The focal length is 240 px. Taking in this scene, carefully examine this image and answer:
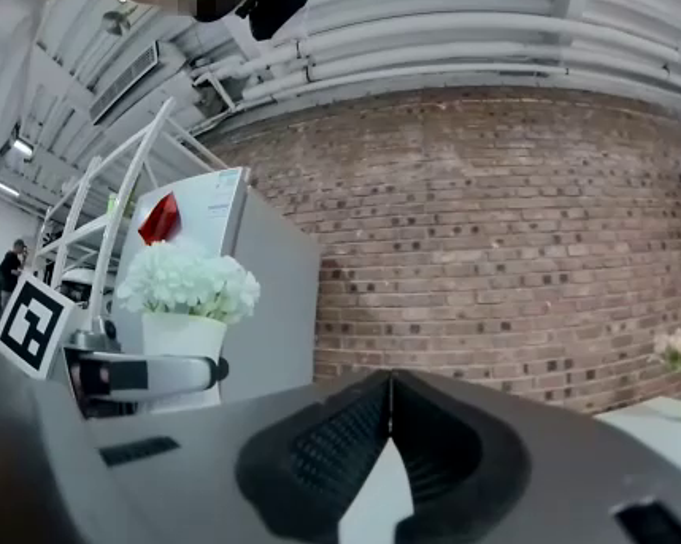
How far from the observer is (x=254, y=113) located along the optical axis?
1.659 m

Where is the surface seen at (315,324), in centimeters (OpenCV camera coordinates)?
(-11.5, 23.2, 108.3)

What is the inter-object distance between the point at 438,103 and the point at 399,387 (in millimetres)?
1514

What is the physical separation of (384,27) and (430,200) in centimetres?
95.3

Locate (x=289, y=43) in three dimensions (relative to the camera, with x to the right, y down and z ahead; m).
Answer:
(-0.354, -1.238, 1.010)

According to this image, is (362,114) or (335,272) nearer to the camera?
(335,272)

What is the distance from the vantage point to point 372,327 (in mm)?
986

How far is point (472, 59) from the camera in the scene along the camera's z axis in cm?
88.2

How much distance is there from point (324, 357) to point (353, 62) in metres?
1.520

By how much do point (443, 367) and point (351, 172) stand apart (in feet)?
3.333

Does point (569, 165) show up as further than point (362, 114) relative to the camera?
No

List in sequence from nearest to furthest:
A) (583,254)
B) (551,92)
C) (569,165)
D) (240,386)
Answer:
(240,386) < (583,254) < (569,165) < (551,92)

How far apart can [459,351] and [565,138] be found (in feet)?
4.039

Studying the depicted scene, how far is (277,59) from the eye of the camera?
1.064 meters

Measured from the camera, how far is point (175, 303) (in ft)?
0.580

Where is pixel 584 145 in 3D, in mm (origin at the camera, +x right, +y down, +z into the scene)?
(1251, -649, 733)

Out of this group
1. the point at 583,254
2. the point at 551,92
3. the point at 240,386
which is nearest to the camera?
the point at 240,386

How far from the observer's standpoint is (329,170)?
4.065ft

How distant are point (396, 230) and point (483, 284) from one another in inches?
17.41

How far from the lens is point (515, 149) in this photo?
2.902 feet

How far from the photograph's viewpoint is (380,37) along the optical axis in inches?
35.70

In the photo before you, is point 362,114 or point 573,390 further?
point 362,114

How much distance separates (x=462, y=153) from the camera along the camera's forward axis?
38.74 inches
